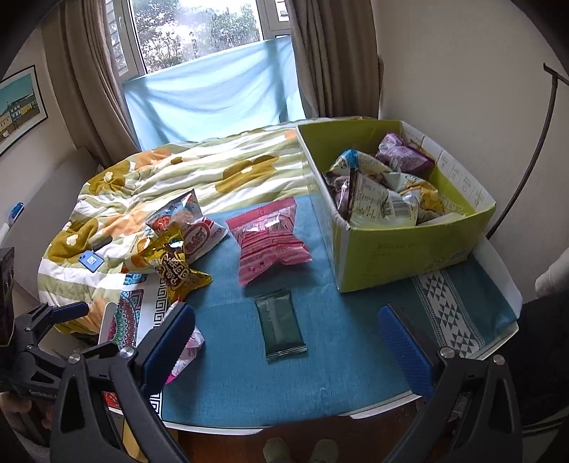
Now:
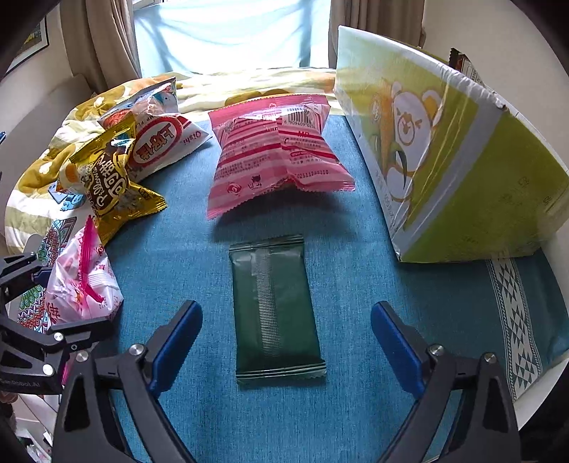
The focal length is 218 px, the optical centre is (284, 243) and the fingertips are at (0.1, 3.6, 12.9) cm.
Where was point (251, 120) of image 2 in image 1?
[253, 232]
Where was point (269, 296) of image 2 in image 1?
[276, 319]
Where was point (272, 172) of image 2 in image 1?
[269, 259]
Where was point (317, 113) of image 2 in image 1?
[287, 217]
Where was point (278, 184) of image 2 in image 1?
[273, 264]
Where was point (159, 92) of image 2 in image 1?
[186, 203]
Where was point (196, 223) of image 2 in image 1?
[233, 288]
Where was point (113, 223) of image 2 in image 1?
[183, 293]
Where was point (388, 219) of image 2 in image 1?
[333, 270]
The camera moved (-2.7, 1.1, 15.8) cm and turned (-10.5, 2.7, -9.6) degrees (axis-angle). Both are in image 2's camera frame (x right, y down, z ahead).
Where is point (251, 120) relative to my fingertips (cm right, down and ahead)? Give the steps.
In image 1: (253, 232)
Lens distortion: too large to triangulate
Estimated depth: about 15.1 cm
Right of the camera: about -2.6 cm
Down from the camera: about -9.7 cm
From the fingertips = (right, down, depth) - fingertips = (-2.6, -9.7, 15.1) - (0.1, 3.6, 12.9) = (-2.7, -13.3, 2.2) cm
Between the fingers? no
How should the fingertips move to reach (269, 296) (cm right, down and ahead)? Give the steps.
In image 1: (276, 319)
Lens distortion: too large to triangulate
Estimated depth: about 13.4 cm
Right of the camera = (x - centre x) * depth / focal length = (269 - 284) * 13.4 / 218 = -0.9 cm
Down from the camera = (y - centre y) * depth / focal length = (296 - 243) * 13.4 / 218 = 3.3 cm
From the fingertips = (right, down, depth) - fingertips = (-0.9, 3.3, 13.4) - (0.1, 3.6, 12.9) = (-1.0, -0.3, 0.5) cm
Between the fingers? maybe
